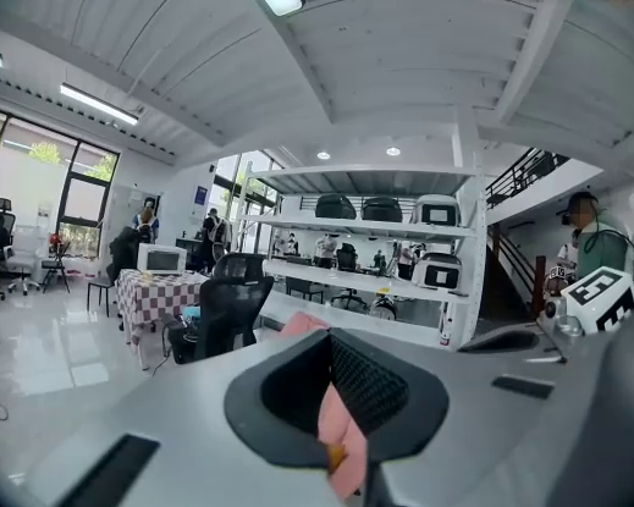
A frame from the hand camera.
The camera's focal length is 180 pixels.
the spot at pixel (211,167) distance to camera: 4.1 metres
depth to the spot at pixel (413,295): 1.1 metres
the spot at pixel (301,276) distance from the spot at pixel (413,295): 0.8 metres
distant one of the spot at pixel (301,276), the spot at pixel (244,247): the spot at pixel (244,247)
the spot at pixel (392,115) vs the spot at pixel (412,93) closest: the spot at pixel (412,93)
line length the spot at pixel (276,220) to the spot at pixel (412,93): 1.8 metres
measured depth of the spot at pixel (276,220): 1.4 metres
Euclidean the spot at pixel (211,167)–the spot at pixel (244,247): 2.6 metres
